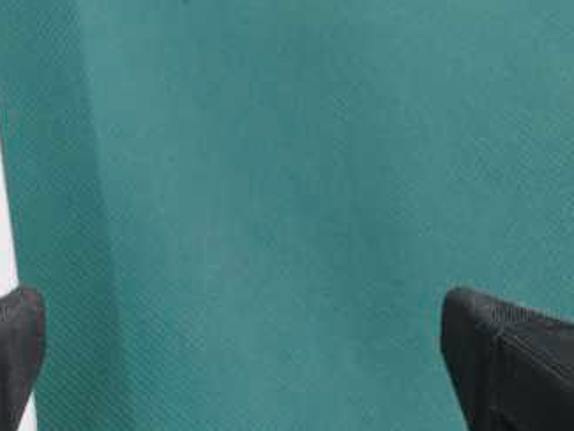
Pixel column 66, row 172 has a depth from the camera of 25.4 cm.
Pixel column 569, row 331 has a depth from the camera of 13.8 cm.
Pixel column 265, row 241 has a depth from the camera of 24.8 cm.
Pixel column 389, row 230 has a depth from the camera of 24.8 cm.
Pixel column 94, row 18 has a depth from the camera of 26.2 cm.
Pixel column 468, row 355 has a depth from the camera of 15.3 cm.
